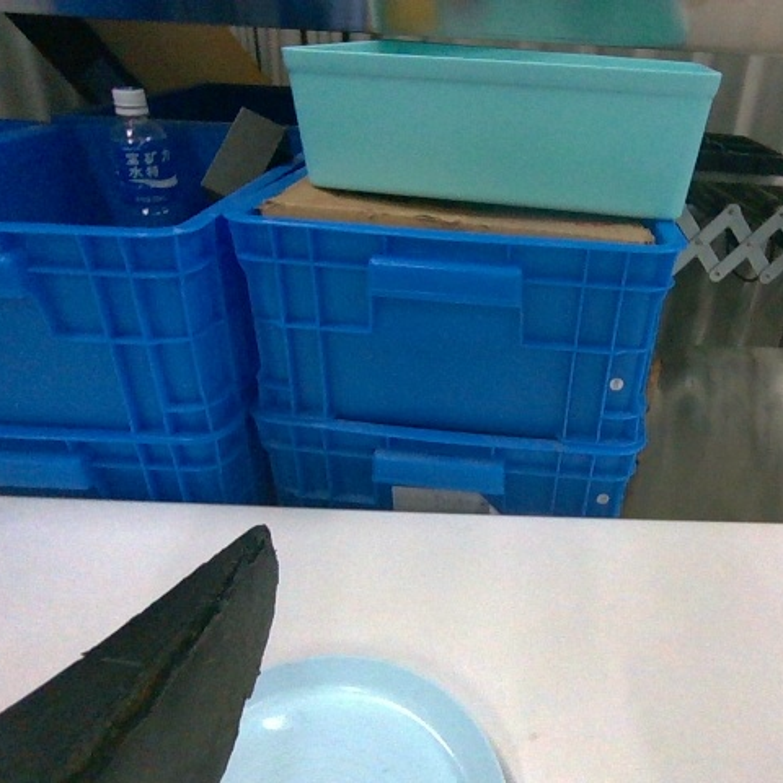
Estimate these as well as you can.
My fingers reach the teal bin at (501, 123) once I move 0.2 inches left, 0.5 inches up and 17.1 inches forward.
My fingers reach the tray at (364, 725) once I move 2.9 inches left, 9.6 inches down and 5.2 inches forward.
